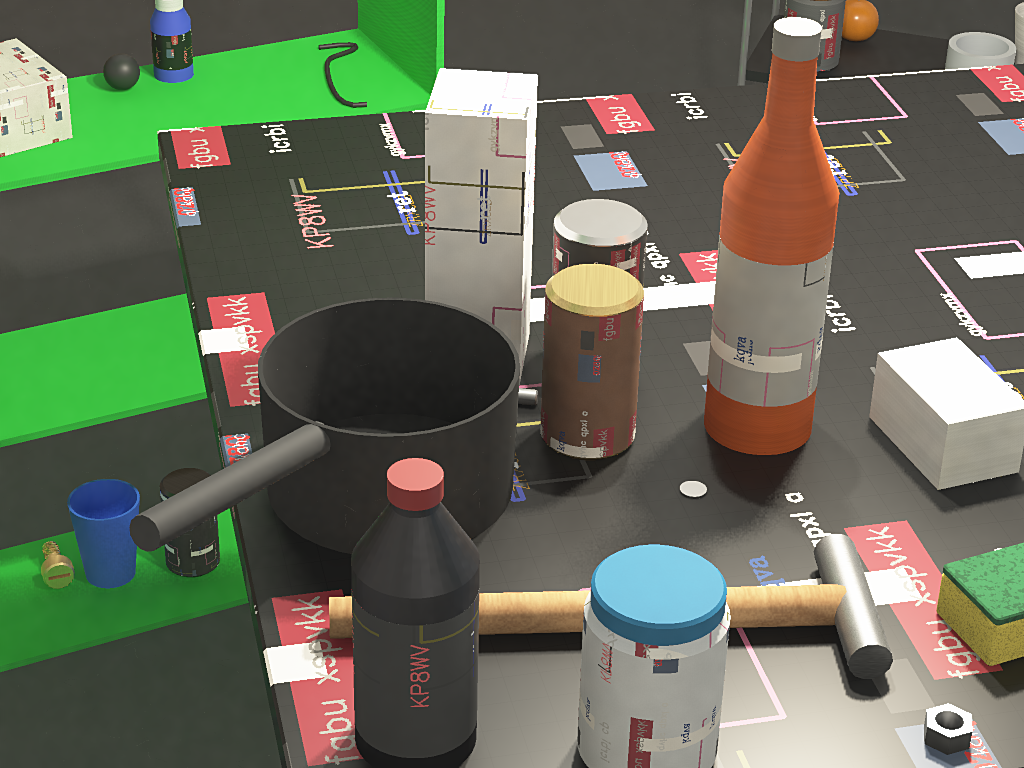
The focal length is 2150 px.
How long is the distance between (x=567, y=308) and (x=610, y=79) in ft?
8.294

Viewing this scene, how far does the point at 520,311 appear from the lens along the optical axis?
1.518 m

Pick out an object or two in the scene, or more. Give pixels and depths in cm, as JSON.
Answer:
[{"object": "bottle", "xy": [415, 628], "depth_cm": 114.6}, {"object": "box", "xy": [948, 413], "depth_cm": 143.2}]

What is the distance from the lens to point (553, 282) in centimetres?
143.3

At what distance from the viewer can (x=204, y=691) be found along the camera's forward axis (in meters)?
2.448

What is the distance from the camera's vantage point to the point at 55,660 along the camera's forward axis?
97.95 inches

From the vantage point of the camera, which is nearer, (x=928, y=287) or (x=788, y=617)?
(x=788, y=617)

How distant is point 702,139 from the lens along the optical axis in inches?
74.79

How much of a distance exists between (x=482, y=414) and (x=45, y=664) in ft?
4.220

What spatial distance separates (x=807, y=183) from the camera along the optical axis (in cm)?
138.2

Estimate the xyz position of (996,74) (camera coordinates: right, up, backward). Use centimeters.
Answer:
(45.8, 29.3, -203.2)

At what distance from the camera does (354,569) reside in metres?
1.154

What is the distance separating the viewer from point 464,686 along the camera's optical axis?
118.6cm

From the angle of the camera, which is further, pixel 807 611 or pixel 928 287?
pixel 928 287

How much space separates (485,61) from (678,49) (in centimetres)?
36.6

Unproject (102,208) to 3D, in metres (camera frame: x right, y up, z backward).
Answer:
(-0.653, 0.280, -3.425)

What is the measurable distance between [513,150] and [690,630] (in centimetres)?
43.7

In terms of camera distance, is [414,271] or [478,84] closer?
[478,84]
